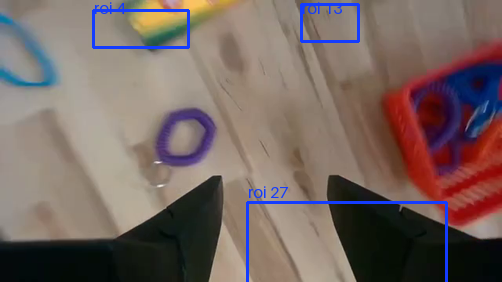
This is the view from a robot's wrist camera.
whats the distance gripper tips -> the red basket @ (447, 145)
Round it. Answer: Roughly 19 centimetres
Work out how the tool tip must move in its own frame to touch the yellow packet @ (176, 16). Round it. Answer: Left by 7 centimetres; up by 8 centimetres; forward by 12 centimetres
